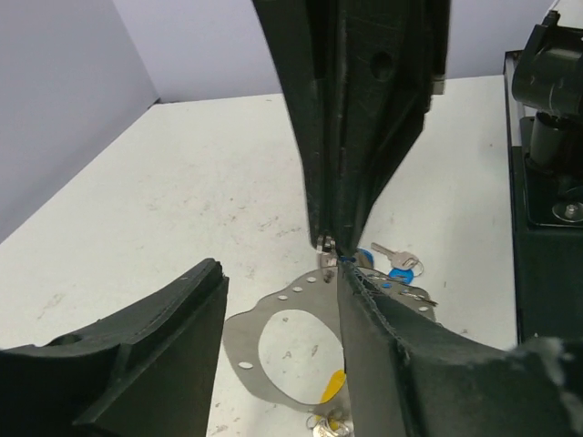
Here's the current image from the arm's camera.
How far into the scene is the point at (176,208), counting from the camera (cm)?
55.9
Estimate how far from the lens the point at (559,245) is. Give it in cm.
35.8
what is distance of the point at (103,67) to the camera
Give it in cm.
81.5
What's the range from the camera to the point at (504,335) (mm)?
311
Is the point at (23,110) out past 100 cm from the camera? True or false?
False.
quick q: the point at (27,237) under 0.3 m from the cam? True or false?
False.
